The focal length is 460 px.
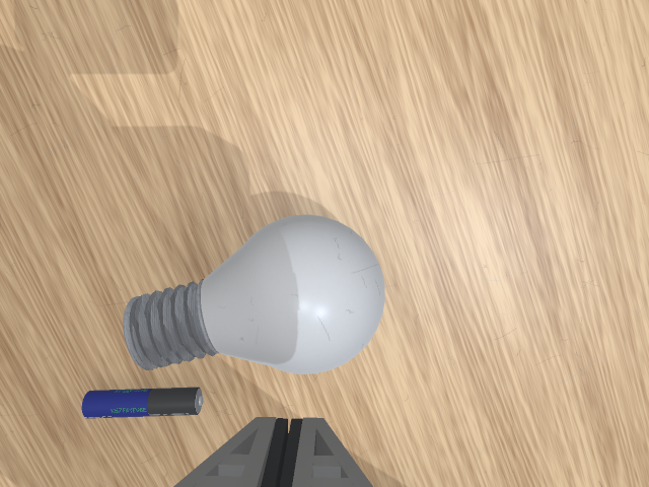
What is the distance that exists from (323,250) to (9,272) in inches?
5.10

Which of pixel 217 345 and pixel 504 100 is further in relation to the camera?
pixel 504 100

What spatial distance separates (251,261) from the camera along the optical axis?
135 millimetres

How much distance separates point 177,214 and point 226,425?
89mm

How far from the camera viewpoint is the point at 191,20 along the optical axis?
161mm

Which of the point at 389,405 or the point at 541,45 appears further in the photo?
the point at 389,405

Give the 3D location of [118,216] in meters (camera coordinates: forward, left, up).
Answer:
(0.174, 0.078, 0.010)

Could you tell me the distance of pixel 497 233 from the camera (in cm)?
17.6

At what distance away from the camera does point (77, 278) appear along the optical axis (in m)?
0.18

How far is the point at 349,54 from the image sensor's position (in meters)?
0.16

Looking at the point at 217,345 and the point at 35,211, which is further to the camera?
the point at 35,211

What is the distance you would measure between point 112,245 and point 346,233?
94 millimetres

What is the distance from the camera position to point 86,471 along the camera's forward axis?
0.638 feet

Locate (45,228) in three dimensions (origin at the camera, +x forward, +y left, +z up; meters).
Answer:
(0.175, 0.106, 0.006)

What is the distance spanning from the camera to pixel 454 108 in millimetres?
167

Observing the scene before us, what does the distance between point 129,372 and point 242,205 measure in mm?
83

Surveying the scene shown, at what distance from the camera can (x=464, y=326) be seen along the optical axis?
0.600 ft
